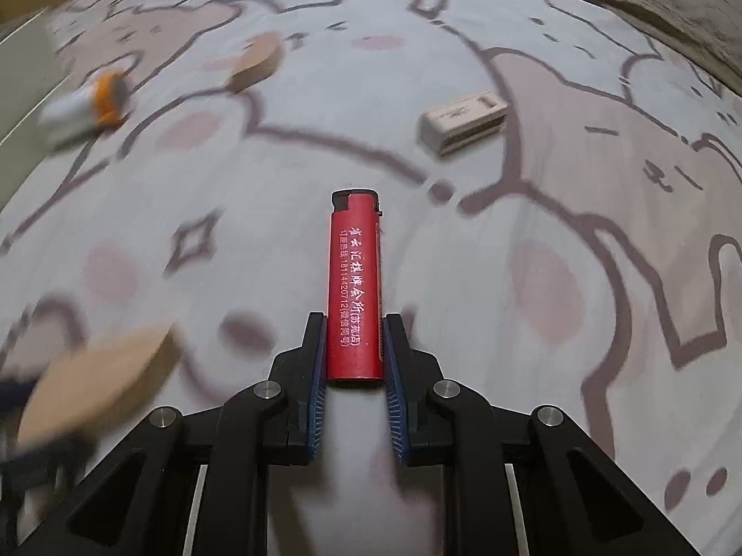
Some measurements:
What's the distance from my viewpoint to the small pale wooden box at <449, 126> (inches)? 6.5 inches
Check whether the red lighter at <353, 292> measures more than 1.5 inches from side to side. no
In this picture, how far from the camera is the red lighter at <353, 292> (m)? 0.121 meters
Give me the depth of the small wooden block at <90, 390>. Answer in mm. 91 millimeters
